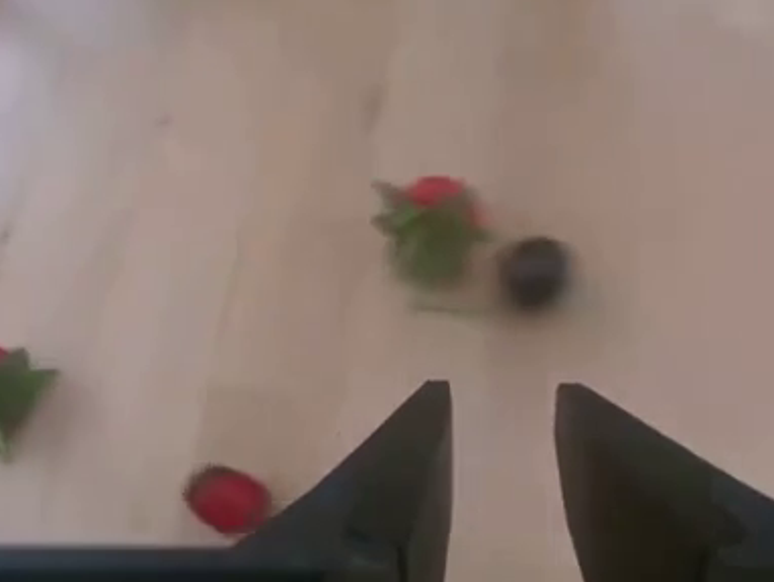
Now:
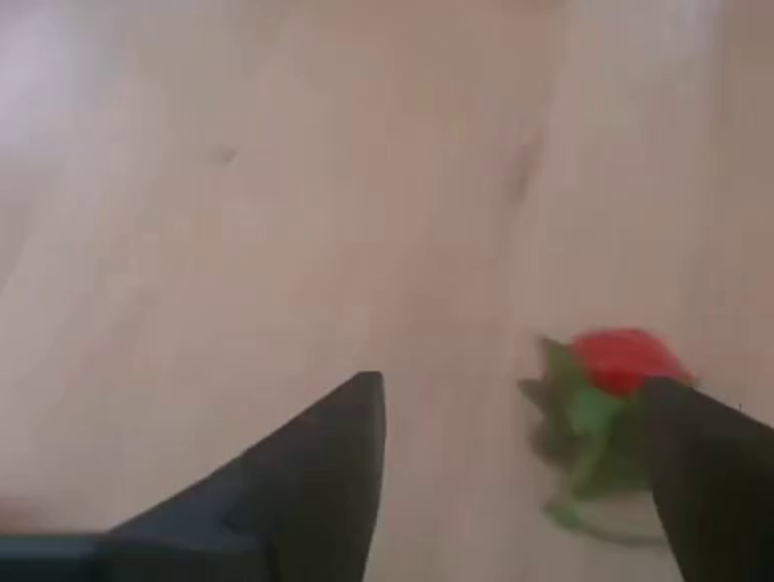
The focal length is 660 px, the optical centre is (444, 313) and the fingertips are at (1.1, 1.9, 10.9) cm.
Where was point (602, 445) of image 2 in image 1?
[418, 241]
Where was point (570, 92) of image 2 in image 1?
[401, 44]
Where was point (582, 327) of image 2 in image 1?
[417, 185]
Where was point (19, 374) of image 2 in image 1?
[42, 280]
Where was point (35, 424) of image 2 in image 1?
[61, 308]
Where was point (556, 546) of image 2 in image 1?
[408, 325]
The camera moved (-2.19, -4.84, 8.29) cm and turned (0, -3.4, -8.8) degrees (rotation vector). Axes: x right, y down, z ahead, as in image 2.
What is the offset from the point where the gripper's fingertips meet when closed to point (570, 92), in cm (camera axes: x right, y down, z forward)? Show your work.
Match in image 1: (401, 44)
Lens distortion: small
With the camera's turn undone = (401, 44) rotated by (0, 3.4, 8.8) degrees = (482, 44)
Shift in x = 482 - 570 = -88 px
Pixels from centre = 482 - 444 = 38 px
Depth = (focal length * move right - pixels from centre * move ahead) / shift = (660 * (-2.19) - 38 * 8.29) / (-88) = (-1445.4 - 315.02) / (-88) = -1760.42 / (-88) = 20.0 cm
Right of the camera = (x - centre x) * depth / focal length = (570 - 444) * 20.0 / 660 = 3.8 cm
Down from the camera = (y - centre y) * depth / focal length = (92 - 313) * 20.0 / 660 = -6.7 cm
Offset = (right, down, depth) - fingertips = (3.8, -6.7, 20.0) - (1.1, 1.9, 10.9) = (2.7, -8.6, 9.1) cm
Would closing now pinch that exact spot? no
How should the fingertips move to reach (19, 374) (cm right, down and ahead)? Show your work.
Match in image 1: (42, 280)
Lens distortion: small
With the camera's turn undone = (42, 280) rotated by (0, 3.4, 8.8) degrees = (103, 225)
Shift in y = 225 - 374 = -149 px
Pixels from centre = 225 - 313 = -88 px
Depth = (focal length * move down - pixels from centre * move ahead) / shift = (660 * (-4.84) - (-88) * 8.29) / (-149) = (-3194.4 - (-729.52)) / (-149) = -2464.88 / (-149) = 16.5 cm
Right of the camera = (x - centre x) * depth / focal length = (19 - 444) * 16.5 / 660 = -10.6 cm
Down from the camera = (y - centre y) * depth / focal length = (374 - 313) * 16.5 / 660 = 1.5 cm
Offset = (right, down, depth) - fingertips = (-10.6, 1.5, 16.5) - (1.1, 1.9, 10.9) = (-11.7, -0.4, 5.6) cm
Would closing now pinch that exact spot? no
